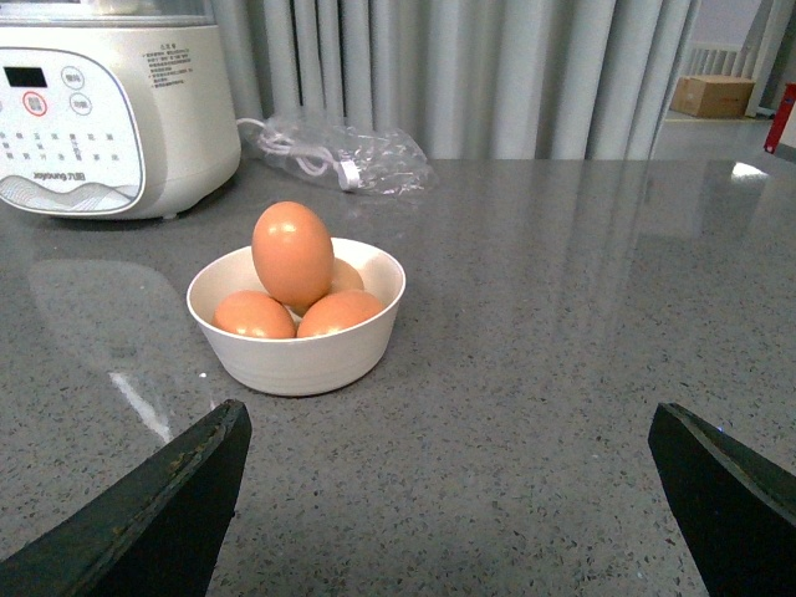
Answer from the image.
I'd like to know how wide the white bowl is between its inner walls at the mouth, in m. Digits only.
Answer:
0.110
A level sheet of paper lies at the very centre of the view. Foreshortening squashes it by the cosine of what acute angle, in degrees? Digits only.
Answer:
60
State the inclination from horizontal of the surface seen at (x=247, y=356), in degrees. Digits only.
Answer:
74
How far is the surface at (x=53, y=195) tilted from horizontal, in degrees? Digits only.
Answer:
90
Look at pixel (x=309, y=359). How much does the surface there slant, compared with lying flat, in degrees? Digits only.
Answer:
74
